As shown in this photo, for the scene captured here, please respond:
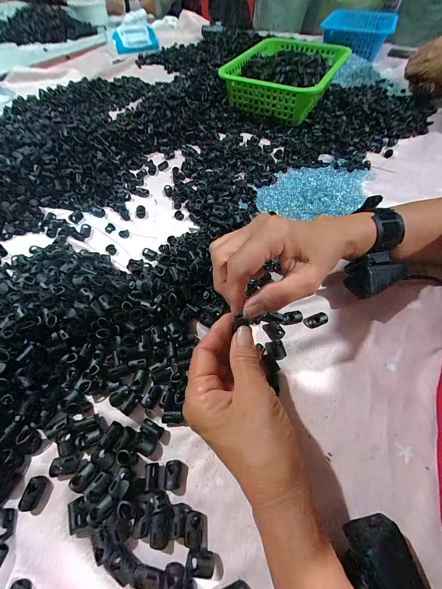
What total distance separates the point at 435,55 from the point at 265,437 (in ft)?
2.552

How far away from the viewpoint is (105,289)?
269mm

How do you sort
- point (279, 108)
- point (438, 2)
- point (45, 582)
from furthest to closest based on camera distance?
point (438, 2) → point (279, 108) → point (45, 582)

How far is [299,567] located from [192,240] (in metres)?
0.296

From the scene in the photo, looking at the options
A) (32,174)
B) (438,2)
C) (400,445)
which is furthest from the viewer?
(438,2)

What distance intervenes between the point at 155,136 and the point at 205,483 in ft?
1.817

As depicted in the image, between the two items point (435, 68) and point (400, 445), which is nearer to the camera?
point (400, 445)

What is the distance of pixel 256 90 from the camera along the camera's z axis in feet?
1.538

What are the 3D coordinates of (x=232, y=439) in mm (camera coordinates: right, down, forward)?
(7, 92, 151)

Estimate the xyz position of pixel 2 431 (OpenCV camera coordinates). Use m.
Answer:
(-0.184, 0.116, 0.201)

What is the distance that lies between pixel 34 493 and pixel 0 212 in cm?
36.3

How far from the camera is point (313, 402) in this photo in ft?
0.763

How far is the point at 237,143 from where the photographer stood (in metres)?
0.482

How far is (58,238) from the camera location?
0.335m

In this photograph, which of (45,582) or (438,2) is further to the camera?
(438,2)

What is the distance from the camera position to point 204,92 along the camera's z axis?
52.0 centimetres

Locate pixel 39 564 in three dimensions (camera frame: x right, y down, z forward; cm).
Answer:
(-12.9, 19.3, 17.0)

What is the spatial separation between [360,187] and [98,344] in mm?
457

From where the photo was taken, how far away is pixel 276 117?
0.496m

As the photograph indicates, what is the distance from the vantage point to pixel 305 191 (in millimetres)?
377

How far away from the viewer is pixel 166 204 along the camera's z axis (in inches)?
15.50

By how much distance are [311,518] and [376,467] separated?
4.31 inches

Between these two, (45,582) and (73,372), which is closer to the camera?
(45,582)
